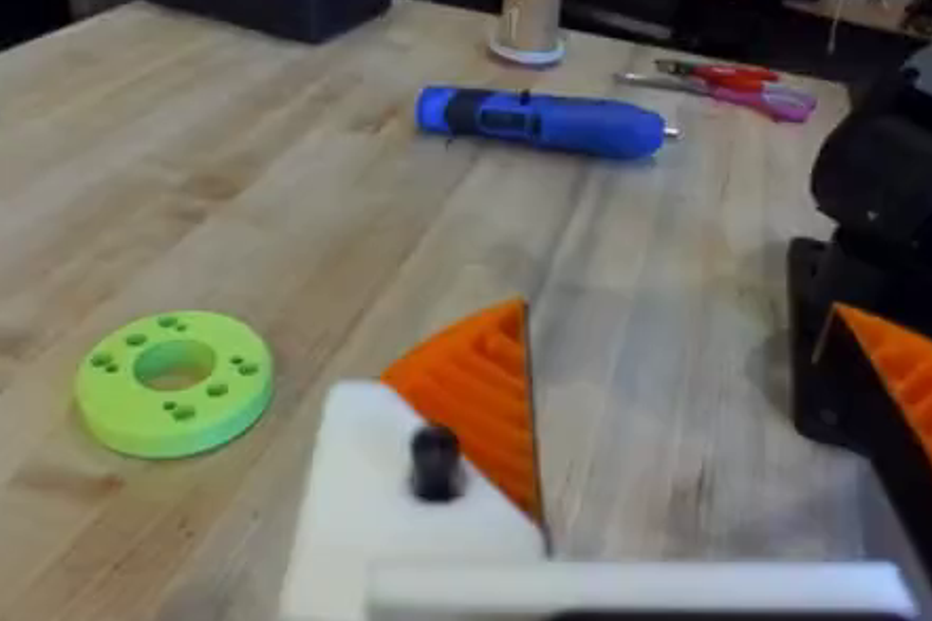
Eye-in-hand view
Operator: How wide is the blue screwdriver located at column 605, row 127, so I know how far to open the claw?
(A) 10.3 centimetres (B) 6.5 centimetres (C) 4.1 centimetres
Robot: (C) 4.1 centimetres
